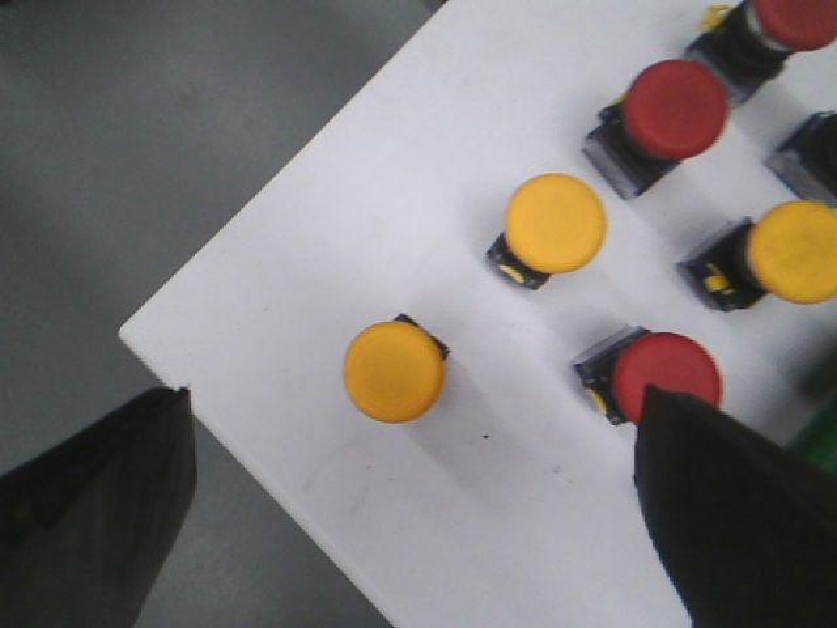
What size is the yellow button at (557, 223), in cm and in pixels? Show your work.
Real size ≈ 3.7 cm
Endpoints: (506, 223), (606, 223)
Apparent size = 606 - 506 = 100 px
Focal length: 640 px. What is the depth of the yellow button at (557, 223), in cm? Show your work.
Depth = focal length · real size / apparent size = 640 · 3.7 / 100 = 23.7 cm
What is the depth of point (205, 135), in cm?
112.3
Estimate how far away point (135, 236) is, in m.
1.109
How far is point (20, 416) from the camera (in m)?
1.086
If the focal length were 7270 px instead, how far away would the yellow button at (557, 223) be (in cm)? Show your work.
Depth = focal length · real size / apparent size = 7270 · 3.7 / 100 = 269.0 cm
